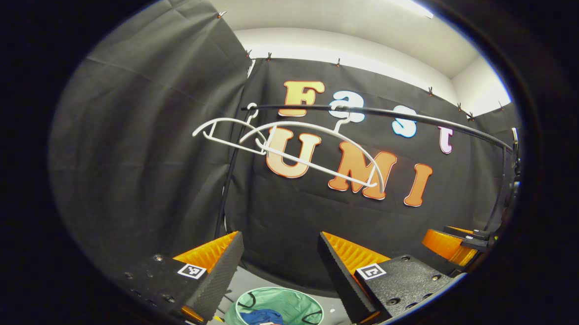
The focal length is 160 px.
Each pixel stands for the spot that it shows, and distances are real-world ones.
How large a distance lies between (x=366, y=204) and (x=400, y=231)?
35.4cm

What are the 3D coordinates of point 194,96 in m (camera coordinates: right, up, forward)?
(-0.471, 0.376, 0.618)

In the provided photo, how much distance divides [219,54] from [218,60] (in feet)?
0.172

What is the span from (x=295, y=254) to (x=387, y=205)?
688 mm

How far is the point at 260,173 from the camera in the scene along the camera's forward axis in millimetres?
989

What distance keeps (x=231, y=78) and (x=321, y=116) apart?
2.154 feet

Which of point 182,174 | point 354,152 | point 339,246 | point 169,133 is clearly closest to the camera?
point 339,246

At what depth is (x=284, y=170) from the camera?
916 millimetres

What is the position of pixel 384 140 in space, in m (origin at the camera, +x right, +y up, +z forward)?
(0.552, 0.145, 0.795)

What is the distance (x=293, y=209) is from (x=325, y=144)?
470 millimetres

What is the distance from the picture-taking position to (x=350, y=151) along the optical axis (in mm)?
825

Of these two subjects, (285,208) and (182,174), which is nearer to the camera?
(182,174)

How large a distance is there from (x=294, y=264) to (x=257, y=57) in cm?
183.9

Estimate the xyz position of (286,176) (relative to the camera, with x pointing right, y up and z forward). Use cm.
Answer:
(-1.5, -9.0, 91.2)

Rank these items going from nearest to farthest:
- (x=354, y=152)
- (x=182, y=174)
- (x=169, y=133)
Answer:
(x=169, y=133) → (x=182, y=174) → (x=354, y=152)

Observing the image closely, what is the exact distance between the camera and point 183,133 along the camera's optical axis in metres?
0.626

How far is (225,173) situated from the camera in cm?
100.0

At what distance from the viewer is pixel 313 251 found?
0.868 meters

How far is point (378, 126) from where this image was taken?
80.6cm

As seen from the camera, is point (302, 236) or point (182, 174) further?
point (302, 236)

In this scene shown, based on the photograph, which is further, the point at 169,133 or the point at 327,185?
the point at 327,185

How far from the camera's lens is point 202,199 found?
848 millimetres

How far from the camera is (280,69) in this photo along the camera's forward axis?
0.968 meters
